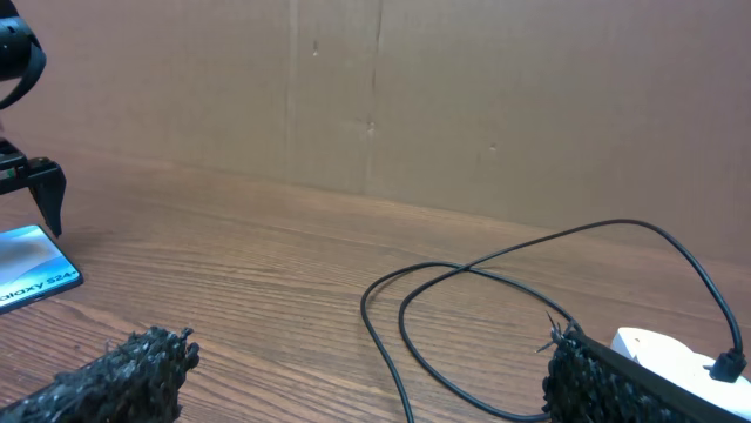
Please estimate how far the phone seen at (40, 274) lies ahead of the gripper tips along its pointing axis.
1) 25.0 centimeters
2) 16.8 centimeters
1
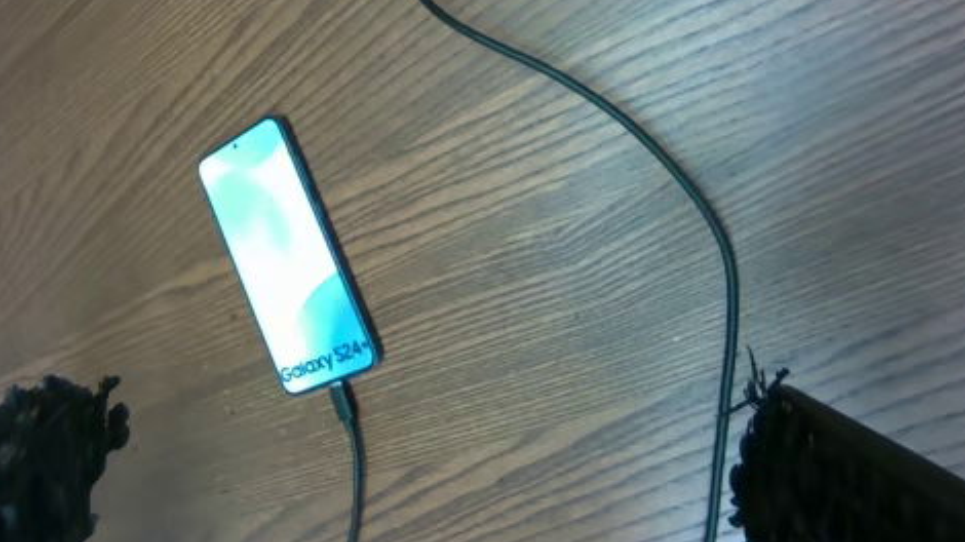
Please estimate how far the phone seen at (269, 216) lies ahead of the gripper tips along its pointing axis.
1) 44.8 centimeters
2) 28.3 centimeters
2
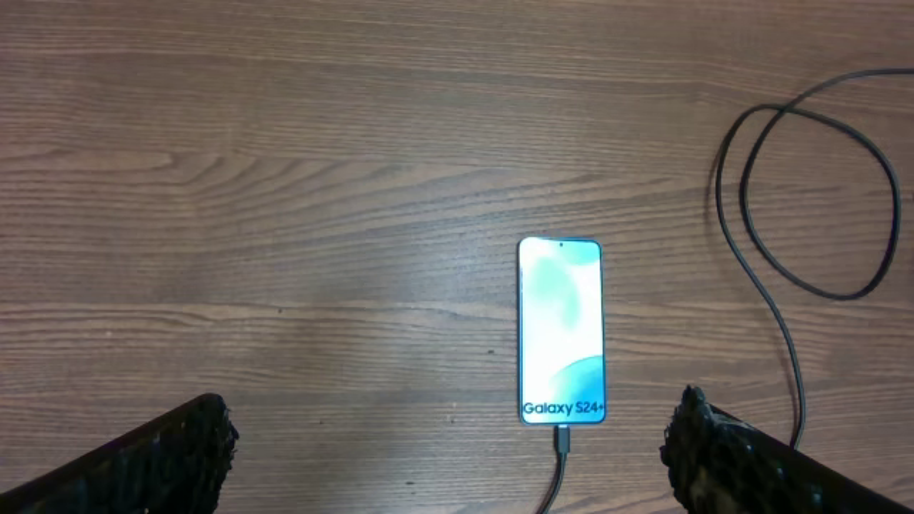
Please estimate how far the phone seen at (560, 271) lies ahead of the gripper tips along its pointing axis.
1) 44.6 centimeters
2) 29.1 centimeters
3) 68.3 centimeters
2
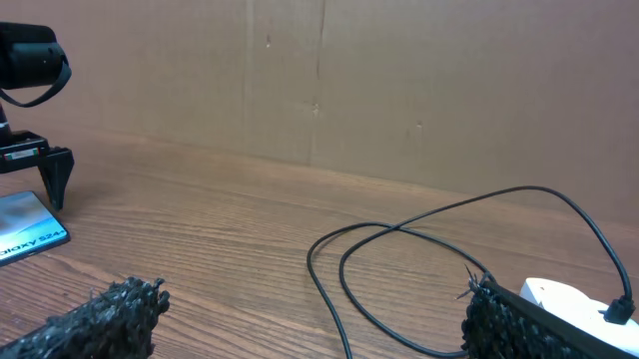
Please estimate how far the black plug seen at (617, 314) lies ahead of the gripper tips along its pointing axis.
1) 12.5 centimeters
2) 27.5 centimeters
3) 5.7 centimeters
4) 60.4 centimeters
1
